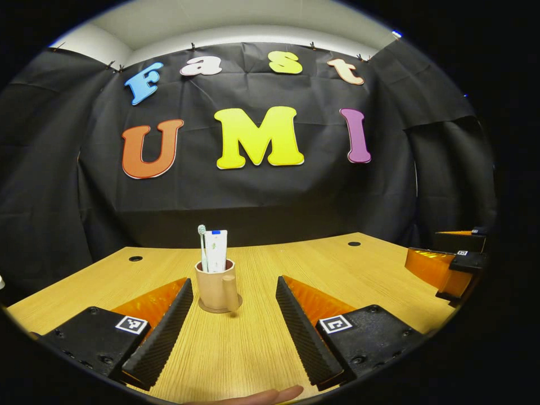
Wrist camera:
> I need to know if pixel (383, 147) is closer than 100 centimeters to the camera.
yes
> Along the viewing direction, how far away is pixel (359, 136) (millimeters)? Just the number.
702
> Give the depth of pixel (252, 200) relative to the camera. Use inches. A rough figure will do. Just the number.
25
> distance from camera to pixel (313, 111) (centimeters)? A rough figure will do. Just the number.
69
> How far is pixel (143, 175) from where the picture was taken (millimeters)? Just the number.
554
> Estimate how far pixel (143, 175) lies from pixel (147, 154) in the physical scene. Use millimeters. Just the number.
95
